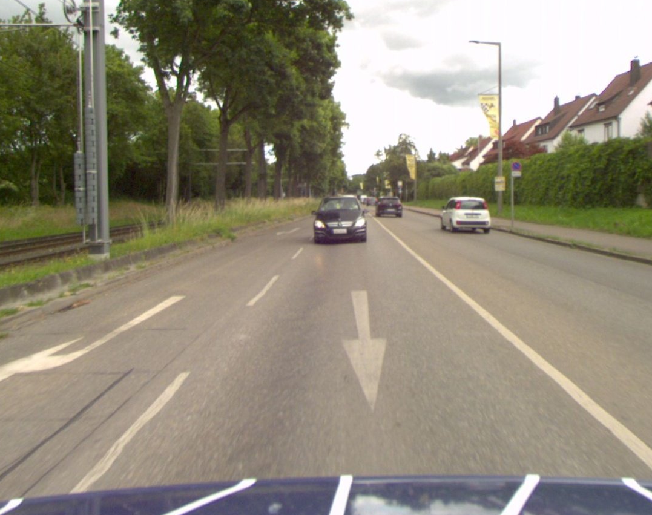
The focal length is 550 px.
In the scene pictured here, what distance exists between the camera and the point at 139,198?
57131 millimetres

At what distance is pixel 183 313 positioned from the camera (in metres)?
8.44

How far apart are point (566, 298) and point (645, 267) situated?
450cm

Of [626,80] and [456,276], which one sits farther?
[626,80]

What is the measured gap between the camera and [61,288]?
31.1 ft

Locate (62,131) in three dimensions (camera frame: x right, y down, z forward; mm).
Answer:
(-16357, -7967, 34468)

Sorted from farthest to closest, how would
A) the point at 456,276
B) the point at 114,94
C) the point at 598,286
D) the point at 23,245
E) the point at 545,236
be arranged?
the point at 114,94 → the point at 23,245 → the point at 545,236 → the point at 456,276 → the point at 598,286

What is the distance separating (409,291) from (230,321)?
3502mm

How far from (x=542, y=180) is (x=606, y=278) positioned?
21.7m

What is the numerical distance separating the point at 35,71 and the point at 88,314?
2862 cm

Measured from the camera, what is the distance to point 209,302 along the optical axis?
30.1 feet

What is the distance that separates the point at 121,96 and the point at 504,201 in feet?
98.6

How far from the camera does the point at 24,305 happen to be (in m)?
8.49

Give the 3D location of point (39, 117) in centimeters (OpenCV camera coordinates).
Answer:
(-1643, -816, 3178)

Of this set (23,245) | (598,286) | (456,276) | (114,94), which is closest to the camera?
(598,286)

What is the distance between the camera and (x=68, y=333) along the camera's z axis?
24.9ft

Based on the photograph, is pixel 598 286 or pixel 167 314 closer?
pixel 167 314

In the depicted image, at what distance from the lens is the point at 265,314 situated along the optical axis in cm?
799

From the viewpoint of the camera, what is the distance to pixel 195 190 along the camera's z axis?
76.6 m

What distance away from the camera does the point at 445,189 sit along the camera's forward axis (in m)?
66.0

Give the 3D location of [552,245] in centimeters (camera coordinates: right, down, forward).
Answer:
(758, -43, 1808)

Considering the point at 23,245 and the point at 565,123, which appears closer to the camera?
the point at 23,245

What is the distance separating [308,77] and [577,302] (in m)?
18.9
